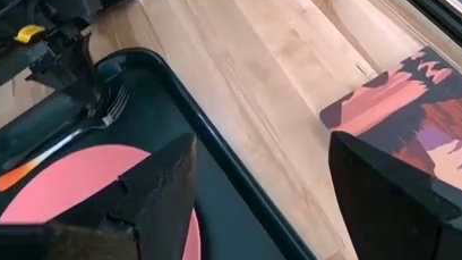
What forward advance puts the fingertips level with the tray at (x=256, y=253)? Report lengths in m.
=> Around 0.176 meters to go.
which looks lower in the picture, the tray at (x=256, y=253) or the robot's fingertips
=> In the picture, the tray at (x=256, y=253) appears lower than the robot's fingertips.
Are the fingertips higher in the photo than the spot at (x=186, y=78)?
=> No.
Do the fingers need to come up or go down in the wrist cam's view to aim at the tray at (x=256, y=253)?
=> Shift down, then it points at the tray at (x=256, y=253).
